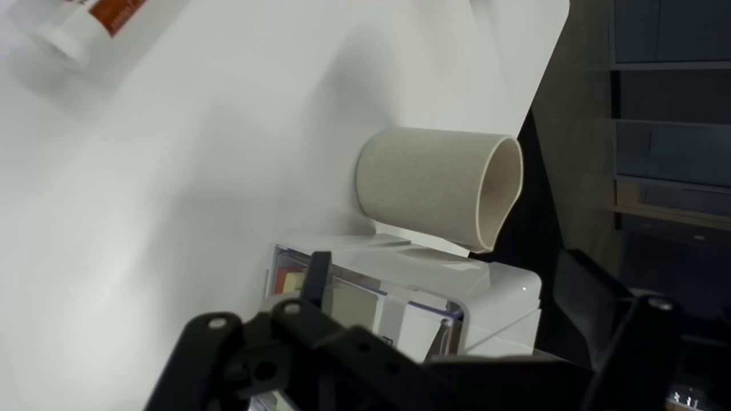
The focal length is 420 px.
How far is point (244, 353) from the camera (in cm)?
10.6
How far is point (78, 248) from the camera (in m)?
0.181
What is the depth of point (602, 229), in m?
5.412
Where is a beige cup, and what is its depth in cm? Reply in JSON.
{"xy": [437, 177], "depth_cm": 27.1}
